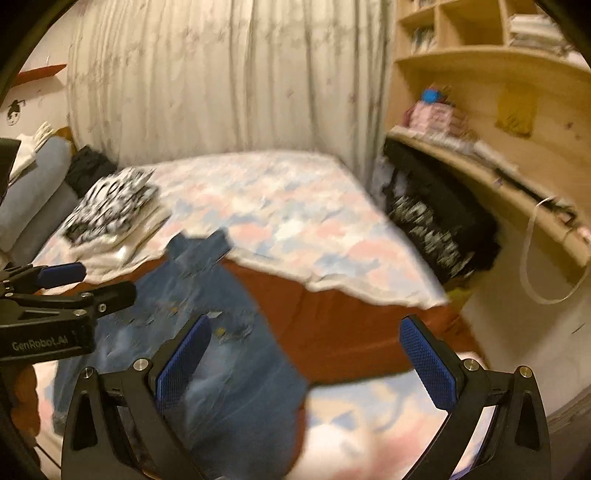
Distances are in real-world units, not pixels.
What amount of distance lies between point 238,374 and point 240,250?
36.7 cm

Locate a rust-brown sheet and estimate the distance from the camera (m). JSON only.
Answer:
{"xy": [332, 332], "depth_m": 0.445}

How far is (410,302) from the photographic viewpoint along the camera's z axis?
0.539 metres

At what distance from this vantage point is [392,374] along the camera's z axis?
36.9cm

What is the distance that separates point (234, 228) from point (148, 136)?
138.8 centimetres

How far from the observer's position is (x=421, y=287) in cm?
58.9

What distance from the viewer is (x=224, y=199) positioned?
86.8 cm

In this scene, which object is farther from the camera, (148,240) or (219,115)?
(219,115)

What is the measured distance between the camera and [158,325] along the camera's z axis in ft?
1.314

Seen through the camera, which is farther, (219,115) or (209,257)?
(219,115)

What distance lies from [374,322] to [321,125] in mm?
1520

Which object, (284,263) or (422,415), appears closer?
(422,415)

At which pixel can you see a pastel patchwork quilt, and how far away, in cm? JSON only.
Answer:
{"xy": [288, 207], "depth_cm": 87.1}

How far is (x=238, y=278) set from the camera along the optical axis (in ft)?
1.782

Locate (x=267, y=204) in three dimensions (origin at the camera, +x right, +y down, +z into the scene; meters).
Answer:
(-0.135, -0.183, 0.875)

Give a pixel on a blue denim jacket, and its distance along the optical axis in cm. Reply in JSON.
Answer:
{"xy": [240, 369], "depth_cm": 35.0}

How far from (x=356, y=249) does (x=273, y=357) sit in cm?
43.9

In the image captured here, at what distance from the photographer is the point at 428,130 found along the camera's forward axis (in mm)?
1103

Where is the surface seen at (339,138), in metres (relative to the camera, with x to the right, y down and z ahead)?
(0.284, -0.843, 1.548)

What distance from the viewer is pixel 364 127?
1.491m
